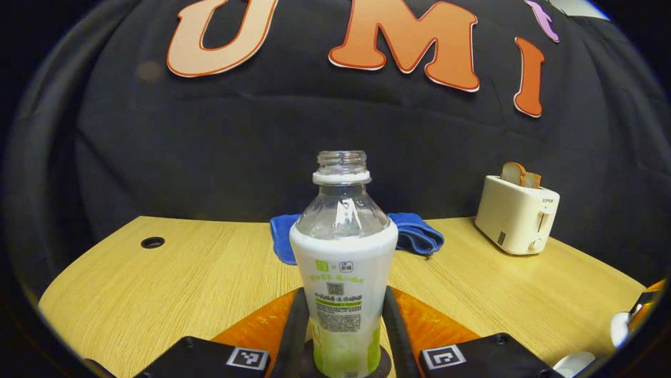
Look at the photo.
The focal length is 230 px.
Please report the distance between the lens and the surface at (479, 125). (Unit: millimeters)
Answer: Around 437 mm
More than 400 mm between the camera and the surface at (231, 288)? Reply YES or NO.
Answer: NO
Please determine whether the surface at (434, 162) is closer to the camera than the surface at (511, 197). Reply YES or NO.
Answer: NO
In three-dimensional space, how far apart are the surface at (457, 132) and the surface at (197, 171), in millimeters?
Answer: Around 561 mm
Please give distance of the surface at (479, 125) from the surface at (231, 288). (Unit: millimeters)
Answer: Around 595 mm
